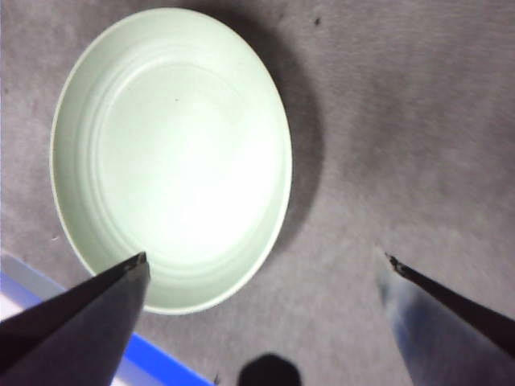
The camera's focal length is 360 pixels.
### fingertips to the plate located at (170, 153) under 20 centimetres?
Yes

